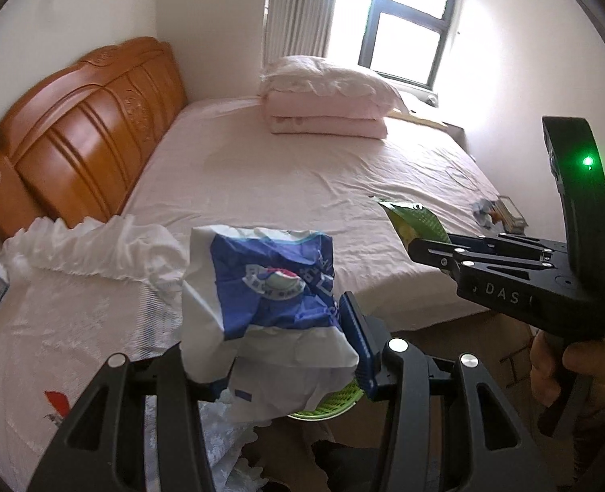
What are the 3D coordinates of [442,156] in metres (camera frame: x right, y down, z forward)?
(0.871, -0.538, 1.283)

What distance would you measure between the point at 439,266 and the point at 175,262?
319 mm

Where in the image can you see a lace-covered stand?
[54, 319]

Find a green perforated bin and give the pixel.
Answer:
[327, 403]

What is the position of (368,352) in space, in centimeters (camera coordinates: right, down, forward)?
(2.3, 3.7, 7.9)

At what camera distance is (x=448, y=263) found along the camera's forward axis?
0.458ft

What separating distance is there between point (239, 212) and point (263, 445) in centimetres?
90.8

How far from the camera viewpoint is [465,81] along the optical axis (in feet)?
5.140

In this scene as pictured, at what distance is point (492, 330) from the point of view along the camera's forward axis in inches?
42.42

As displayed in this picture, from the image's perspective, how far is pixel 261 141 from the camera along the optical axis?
109.2cm

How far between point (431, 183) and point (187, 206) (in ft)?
3.511

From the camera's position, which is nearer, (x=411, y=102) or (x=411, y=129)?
(x=411, y=129)

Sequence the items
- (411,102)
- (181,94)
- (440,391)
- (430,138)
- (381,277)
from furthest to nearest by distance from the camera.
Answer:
(411,102)
(430,138)
(181,94)
(381,277)
(440,391)

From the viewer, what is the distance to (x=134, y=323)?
9.15 inches

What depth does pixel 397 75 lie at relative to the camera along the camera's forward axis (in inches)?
81.43

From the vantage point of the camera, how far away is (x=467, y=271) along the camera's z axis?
10.5 centimetres

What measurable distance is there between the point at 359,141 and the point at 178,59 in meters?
1.310

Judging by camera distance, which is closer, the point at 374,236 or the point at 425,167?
the point at 374,236

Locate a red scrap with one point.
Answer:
[56, 401]

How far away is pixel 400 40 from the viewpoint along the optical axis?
1.710 metres
